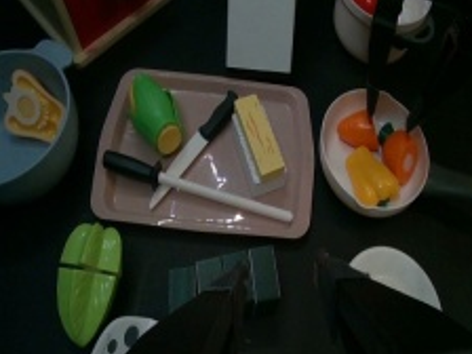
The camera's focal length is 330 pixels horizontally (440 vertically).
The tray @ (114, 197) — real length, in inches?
approximately 8.5in

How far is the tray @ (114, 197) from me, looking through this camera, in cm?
approximately 31.9cm

